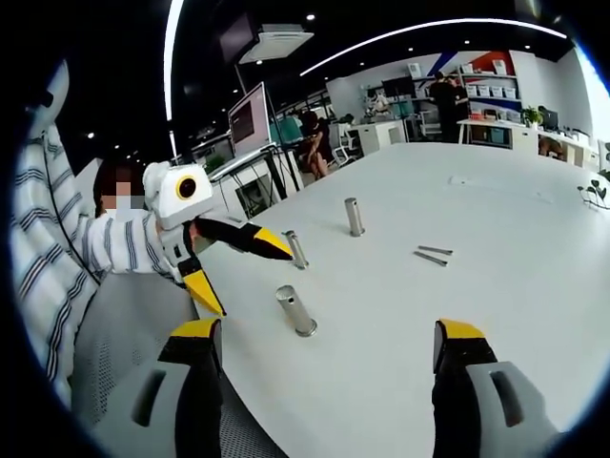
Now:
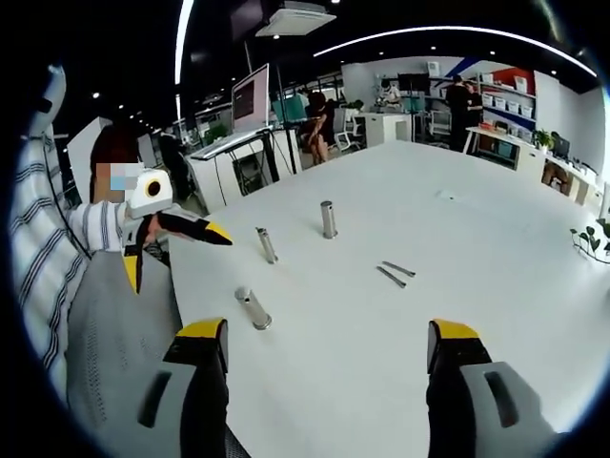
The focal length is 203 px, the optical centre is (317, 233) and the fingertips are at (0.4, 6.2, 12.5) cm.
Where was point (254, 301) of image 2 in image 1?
[298, 301]
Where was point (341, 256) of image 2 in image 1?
[373, 250]
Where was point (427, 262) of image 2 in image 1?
[459, 240]
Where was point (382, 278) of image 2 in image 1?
[421, 262]
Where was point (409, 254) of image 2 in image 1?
[440, 236]
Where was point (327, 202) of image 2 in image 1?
[351, 199]
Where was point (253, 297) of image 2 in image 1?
[296, 297]
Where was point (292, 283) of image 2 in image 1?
[329, 284]
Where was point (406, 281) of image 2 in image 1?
[446, 259]
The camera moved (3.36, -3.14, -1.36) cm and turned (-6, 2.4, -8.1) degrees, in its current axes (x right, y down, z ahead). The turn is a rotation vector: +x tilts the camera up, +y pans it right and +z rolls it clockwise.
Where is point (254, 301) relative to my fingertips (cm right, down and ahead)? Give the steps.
In image 1: (298, 301)
Lens distortion: too large to triangulate
Depth: about 20.2 cm
Right of the camera: about -6.7 cm
Down from the camera: about 7.2 cm
From the fingertips = (right, down, depth) - fingertips = (-6.7, 7.2, 20.2) - (0.4, 6.2, 12.5) = (-7.1, 1.0, 7.7) cm
Between the fingers? no
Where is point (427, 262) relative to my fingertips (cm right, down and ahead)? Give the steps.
In image 1: (459, 240)
Lens distortion: large, but it mostly cancels out here
With the camera's turn undone = (459, 240) rotated by (6, -2.4, 8.1) degrees = (445, 238)
Shift in y = 238 - 262 = -24 px
Pixels from centre = 238 - 233 = 5 px
Depth = (focal length * move down - pixels from centre * move ahead) / shift = (203 * (-3.14) - 5 * (-1.36)) / (-24) = (-637.42 - (-6.8)) / (-24) = -630.62 / (-24) = 26.3 cm
Right of the camera: about 16.1 cm
Down from the camera: about 4.3 cm
From the fingertips = (right, down, depth) - fingertips = (16.1, 4.3, 26.3) - (0.4, 6.2, 12.5) = (15.7, -1.9, 13.8) cm
Between the fingers? no
